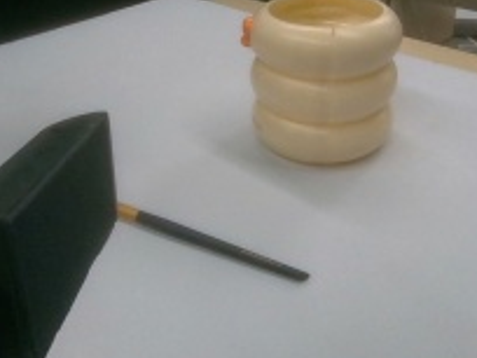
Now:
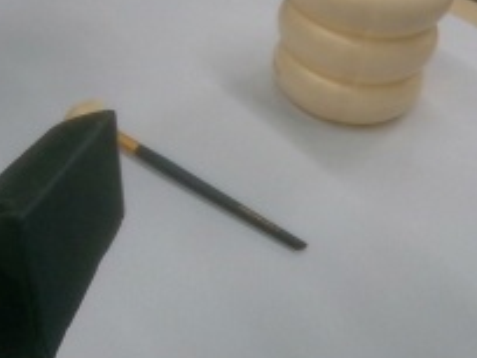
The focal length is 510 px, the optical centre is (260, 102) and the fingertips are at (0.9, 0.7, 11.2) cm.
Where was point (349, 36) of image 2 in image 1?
[315, 81]
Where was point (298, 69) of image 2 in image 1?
[275, 120]
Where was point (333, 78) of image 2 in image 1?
[308, 123]
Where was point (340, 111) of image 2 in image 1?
[320, 152]
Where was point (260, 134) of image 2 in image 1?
[250, 185]
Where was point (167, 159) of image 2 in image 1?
[165, 219]
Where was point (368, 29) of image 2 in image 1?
[331, 72]
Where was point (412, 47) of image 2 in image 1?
[375, 83]
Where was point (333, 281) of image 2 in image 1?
[339, 306]
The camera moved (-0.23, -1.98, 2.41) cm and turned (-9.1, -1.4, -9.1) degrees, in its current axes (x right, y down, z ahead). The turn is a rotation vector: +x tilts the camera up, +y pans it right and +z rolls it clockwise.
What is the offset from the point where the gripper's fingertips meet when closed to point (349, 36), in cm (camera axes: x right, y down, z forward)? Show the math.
Match in image 1: (315, 81)
Lens distortion: small
With the camera's turn undone = (315, 81) rotated by (9.1, 1.4, 9.1) degrees = (338, 9)
Parallax in y = 9 - 36 = -27 px
Pixels from centre = 9 - 102 = -93 px
Depth = (focal length * move down - pixels from centre * move ahead) / parallax = (510 * (-1.98) - (-93) * 2.41) / (-27) = (-1009.8 - (-224.13)) / (-27) = -785.67 / (-27) = 29.1 cm
Right of the camera = (x - centre x) * depth / focal length = (349 - 260) * 29.1 / 510 = 5.1 cm
Down from the camera = (y - centre y) * depth / focal length = (36 - 102) * 29.1 / 510 = -3.8 cm
From the fingertips = (right, down, depth) - fingertips = (5.1, -3.8, 29.1) - (0.9, 0.7, 11.2) = (4.2, -4.5, 17.9) cm
Would the fingertips close on that exact spot? no
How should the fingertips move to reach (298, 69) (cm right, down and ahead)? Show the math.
Match in image 1: (275, 120)
Lens distortion: small
With the camera's turn undone = (275, 120) rotated by (9.1, 1.4, 9.1) degrees = (291, 42)
Parallax in y = 42 - 69 = -27 px
Pixels from centre = 42 - 102 = -60 px
Depth = (focal length * move down - pixels from centre * move ahead) / parallax = (510 * (-1.98) - (-60) * 2.41) / (-27) = (-1009.8 - (-144.6)) / (-27) = -865.2 / (-27) = 32.0 cm
Right of the camera = (x - centre x) * depth / focal length = (298 - 260) * 32.0 / 510 = 2.4 cm
Down from the camera = (y - centre y) * depth / focal length = (69 - 102) * 32.0 / 510 = -2.1 cm
From the fingertips = (right, down, depth) - fingertips = (2.4, -2.1, 32.0) - (0.9, 0.7, 11.2) = (1.5, -2.8, 20.8) cm
Would the fingertips close on that exact spot? no
